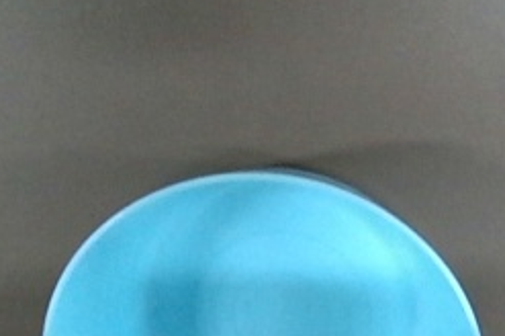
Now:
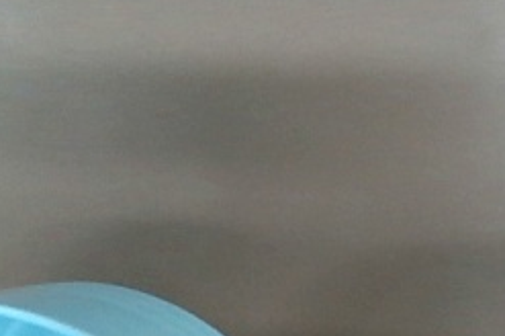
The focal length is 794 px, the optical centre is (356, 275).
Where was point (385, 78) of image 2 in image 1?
out of view
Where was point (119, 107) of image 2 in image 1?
out of view
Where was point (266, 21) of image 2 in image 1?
out of view
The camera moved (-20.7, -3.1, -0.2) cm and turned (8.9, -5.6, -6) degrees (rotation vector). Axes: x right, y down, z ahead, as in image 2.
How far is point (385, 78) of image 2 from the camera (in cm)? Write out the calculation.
Same point in image 1: out of view, so can't triangulate
Depth by eye ≈ 24.8 cm
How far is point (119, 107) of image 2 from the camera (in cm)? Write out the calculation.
Same point in image 1: out of view, so can't triangulate
Depth by eye ≈ 26.4 cm
